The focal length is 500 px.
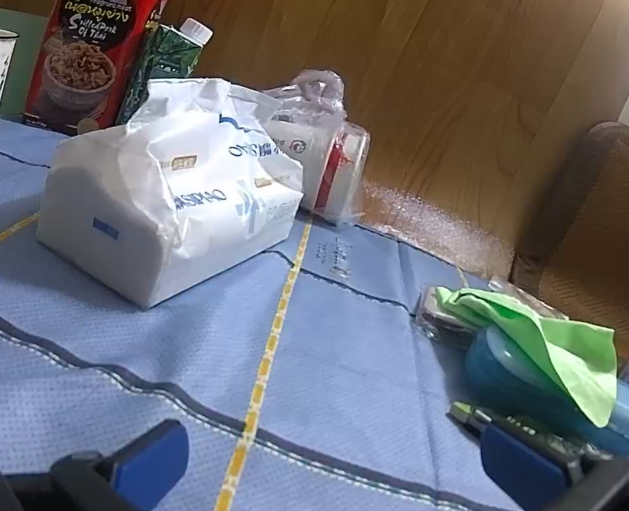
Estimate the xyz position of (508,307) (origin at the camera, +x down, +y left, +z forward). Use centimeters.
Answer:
(2.8, -11.0, 26.6)

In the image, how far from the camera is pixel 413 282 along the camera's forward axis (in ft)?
1.263

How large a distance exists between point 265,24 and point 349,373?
0.384 metres

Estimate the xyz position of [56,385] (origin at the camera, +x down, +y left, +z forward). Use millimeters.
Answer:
(42, 89, 150)

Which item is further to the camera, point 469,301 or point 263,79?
point 263,79

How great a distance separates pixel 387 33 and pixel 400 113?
0.088m

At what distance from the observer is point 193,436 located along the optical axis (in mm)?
157

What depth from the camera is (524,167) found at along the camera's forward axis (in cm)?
52.0

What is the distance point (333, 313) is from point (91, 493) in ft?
0.702

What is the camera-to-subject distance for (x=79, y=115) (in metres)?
0.377

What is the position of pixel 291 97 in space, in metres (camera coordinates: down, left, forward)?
(-0.148, 0.022, 0.447)

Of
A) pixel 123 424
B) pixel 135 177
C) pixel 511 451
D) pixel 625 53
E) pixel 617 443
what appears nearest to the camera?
pixel 511 451

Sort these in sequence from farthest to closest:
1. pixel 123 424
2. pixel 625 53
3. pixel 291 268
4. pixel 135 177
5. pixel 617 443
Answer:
pixel 625 53 > pixel 291 268 > pixel 617 443 > pixel 135 177 > pixel 123 424

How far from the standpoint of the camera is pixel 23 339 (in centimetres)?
16.1

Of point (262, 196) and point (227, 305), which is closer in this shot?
point (227, 305)

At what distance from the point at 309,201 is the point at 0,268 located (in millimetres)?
274

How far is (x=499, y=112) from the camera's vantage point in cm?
49.9

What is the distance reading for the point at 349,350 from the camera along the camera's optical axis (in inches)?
9.85

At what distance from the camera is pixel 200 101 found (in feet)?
0.809

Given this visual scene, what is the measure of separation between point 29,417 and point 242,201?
0.158 metres

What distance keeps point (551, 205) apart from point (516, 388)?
13.73 inches

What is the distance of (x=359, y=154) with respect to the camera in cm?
41.8

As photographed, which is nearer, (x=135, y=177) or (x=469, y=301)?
(x=135, y=177)
